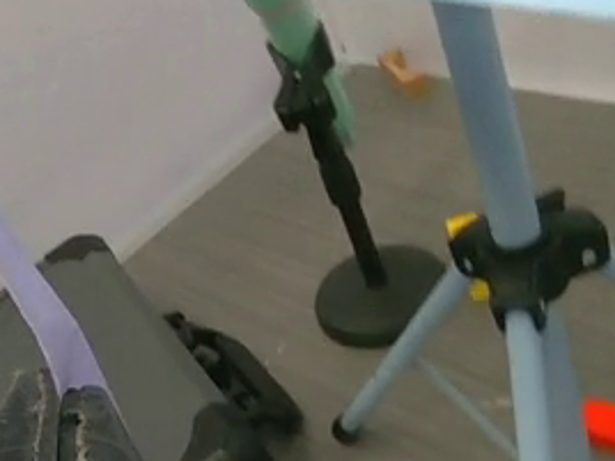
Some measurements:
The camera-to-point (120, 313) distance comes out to 738 mm.
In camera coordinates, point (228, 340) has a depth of 821 mm.
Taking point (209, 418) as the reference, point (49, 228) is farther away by 395 mm.
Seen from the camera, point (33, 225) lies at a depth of 1002 mm.
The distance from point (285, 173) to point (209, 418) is 449 mm.
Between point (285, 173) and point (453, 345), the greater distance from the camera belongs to point (285, 173).
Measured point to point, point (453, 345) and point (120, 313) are 251 mm apart.
